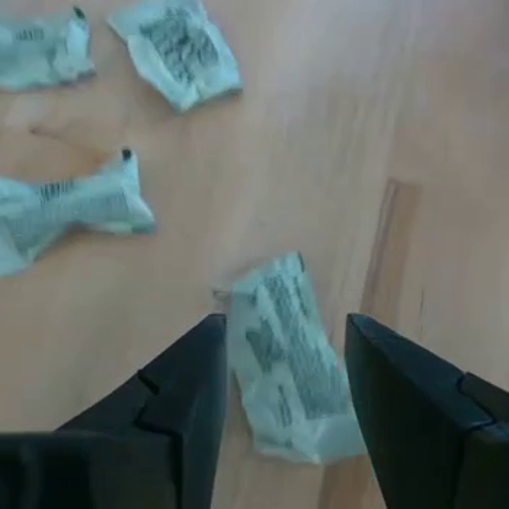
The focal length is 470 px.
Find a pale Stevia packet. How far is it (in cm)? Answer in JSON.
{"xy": [178, 48], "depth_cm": 16.2}
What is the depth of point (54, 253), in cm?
14.4
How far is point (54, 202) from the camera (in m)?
0.14
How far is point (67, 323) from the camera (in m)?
0.14
